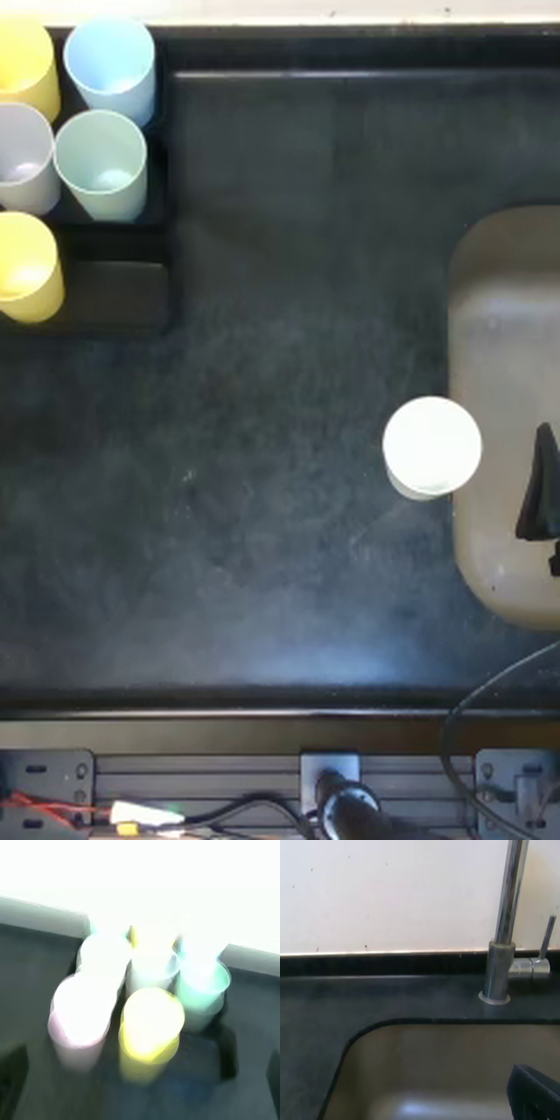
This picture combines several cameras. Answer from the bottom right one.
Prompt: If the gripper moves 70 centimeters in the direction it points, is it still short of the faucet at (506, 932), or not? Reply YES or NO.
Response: NO

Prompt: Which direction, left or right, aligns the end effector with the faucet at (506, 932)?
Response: right

